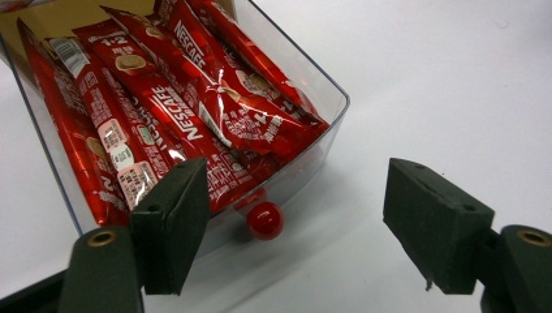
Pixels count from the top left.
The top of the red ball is 39 mm above the table.
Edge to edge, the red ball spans 16 mm.
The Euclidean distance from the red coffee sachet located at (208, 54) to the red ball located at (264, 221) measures 93 mm.
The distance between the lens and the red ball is 124 mm.
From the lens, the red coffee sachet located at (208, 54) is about 151 mm away.
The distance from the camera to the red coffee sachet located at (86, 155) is 120 mm.
